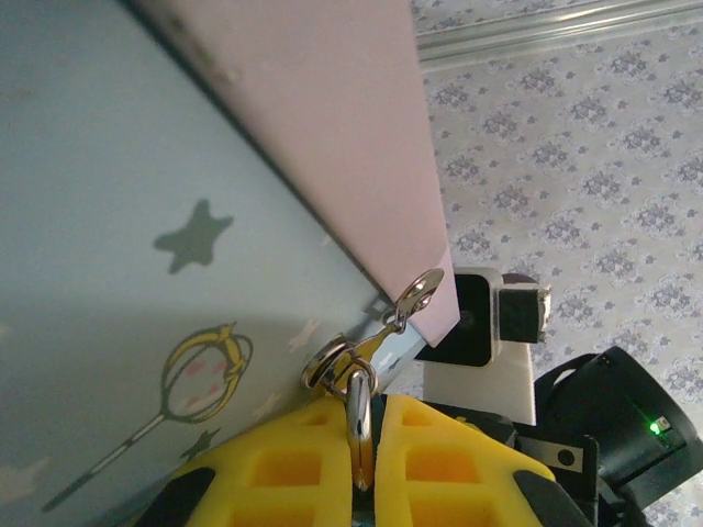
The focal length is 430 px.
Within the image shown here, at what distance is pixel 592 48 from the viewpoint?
2.132ft

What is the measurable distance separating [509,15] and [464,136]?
0.185 meters

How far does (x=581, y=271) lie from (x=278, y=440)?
654mm

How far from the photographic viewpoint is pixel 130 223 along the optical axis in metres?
0.047

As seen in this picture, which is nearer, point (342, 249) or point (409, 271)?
point (342, 249)

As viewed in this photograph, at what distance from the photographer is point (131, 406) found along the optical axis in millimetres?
61

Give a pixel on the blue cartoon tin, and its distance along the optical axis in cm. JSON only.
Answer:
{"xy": [132, 275], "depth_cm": 5.1}

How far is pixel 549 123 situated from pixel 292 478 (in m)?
0.700

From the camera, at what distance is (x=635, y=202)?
625 millimetres

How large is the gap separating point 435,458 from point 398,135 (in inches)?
2.09

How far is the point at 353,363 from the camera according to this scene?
0.094 m

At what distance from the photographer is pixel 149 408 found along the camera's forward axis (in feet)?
0.208

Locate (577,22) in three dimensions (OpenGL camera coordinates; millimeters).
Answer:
(328, 360, -634)

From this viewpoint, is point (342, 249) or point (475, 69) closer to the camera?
point (342, 249)

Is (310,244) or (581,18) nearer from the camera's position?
(310,244)

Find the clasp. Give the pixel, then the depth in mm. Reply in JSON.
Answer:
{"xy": [419, 292], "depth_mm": 107}

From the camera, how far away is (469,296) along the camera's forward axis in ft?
0.618

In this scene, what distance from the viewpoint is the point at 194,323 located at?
0.200 ft

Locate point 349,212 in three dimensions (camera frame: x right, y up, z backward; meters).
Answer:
(-0.001, 0.008, -0.071)
